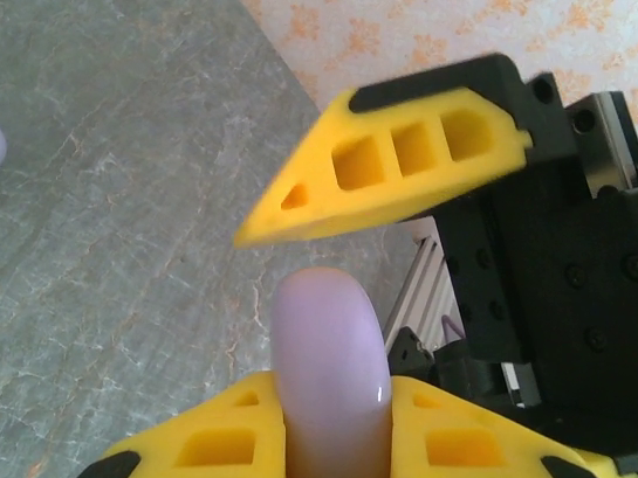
1. From the camera, how far is the spot at (128, 92)? In meters, please. Tell me briefly.
The spot at (128, 92) is at a depth of 0.432 meters.
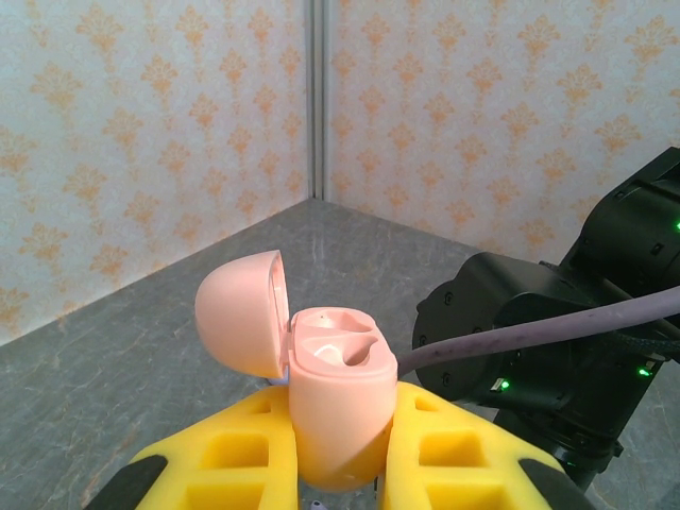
2. From the camera, how far is the spot at (66, 202)? In meters, please. Tell me briefly.
The spot at (66, 202) is at a depth of 0.559 meters.
